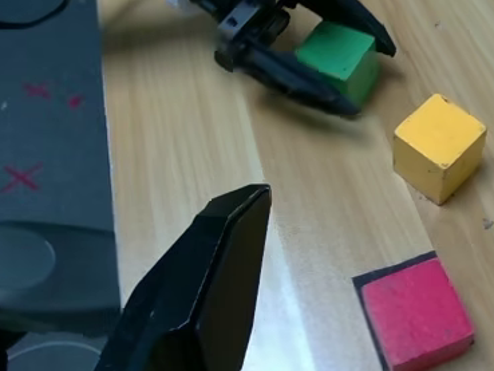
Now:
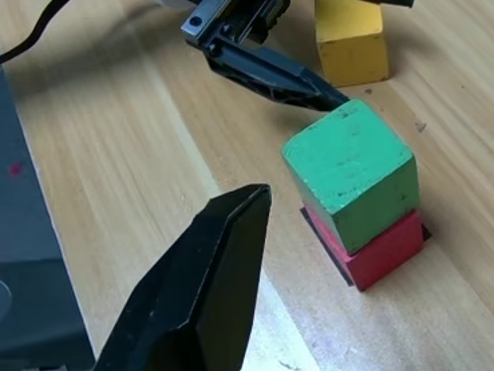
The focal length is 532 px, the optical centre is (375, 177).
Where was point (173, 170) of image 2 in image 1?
hidden
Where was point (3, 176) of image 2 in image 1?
[63, 105]
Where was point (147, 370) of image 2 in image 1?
on the gripper
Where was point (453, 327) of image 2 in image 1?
out of view
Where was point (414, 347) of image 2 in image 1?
out of view
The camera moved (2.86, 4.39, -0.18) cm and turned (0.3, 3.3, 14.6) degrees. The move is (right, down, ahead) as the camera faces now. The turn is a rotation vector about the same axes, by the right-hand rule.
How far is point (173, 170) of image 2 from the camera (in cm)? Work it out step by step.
Same point in image 1: hidden, so can't triangulate
Depth by eye ~ 31.1 cm
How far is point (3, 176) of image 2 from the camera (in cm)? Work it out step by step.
Same point in image 1: (63, 105)
Lens distortion: small
Corrected for the turn = (63, 105) rotated by (-0.3, -3.3, -14.6) degrees = (13, 193)
Parallax in y = 193 - 176 = 17 px
Pixels from centre = 193 - 177 = 16 px
Depth = (focal length * move down - pixels from centre * move ahead) / parallax = (532 * 4.39 - 16 * (-0.18)) / 17 = (2335.48 - (-2.88)) / 17 = 2338.36 / 17 = 137.6 cm
